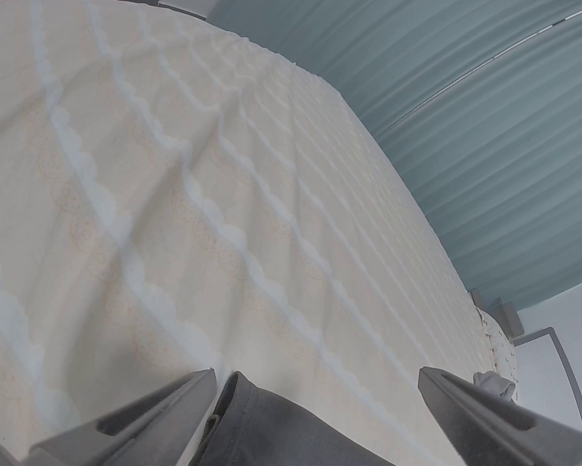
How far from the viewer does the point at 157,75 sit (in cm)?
21.1

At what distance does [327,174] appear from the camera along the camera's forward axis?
1.267 ft

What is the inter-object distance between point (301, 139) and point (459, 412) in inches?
15.97

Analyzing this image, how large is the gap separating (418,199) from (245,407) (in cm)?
157.4

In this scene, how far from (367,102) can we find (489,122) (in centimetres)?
74.5

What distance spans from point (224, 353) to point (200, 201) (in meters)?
0.112

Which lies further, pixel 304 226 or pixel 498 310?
pixel 498 310

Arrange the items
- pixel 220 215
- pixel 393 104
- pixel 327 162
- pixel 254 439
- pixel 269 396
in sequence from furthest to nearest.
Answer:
pixel 393 104 > pixel 327 162 > pixel 220 215 > pixel 269 396 > pixel 254 439

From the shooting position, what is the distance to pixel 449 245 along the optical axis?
1396 millimetres

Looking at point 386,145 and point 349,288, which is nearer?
point 349,288

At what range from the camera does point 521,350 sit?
98.0 centimetres

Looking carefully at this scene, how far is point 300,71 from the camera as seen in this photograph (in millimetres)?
749

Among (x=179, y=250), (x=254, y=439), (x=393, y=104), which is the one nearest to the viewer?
(x=254, y=439)

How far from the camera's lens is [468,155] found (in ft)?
3.760

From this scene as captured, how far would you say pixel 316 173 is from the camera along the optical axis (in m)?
0.355

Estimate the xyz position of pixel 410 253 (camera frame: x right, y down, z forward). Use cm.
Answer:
(30.0, 4.6, 53.9)

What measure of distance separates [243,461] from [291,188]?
10.22 inches

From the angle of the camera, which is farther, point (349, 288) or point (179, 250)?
point (349, 288)

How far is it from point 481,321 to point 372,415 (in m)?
1.416

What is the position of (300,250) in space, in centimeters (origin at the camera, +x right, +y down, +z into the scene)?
(0.9, 1.7, 23.2)

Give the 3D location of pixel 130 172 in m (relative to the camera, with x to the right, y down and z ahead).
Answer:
(-0.109, -0.043, 0.142)

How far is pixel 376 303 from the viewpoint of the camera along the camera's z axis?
0.948 ft

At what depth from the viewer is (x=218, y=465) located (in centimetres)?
8.0
